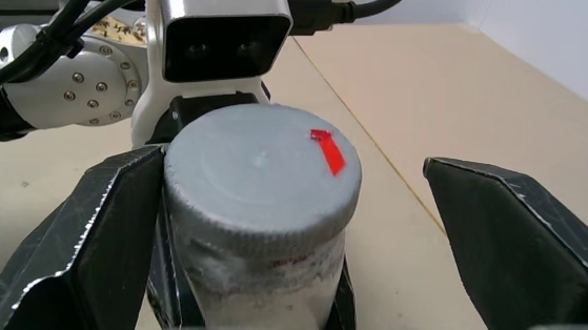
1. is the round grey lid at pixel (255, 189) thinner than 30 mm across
nope
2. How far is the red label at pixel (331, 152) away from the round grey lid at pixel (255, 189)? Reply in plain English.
distance from the red label at pixel (331, 152) to the round grey lid at pixel (255, 189) is roughly 23 mm
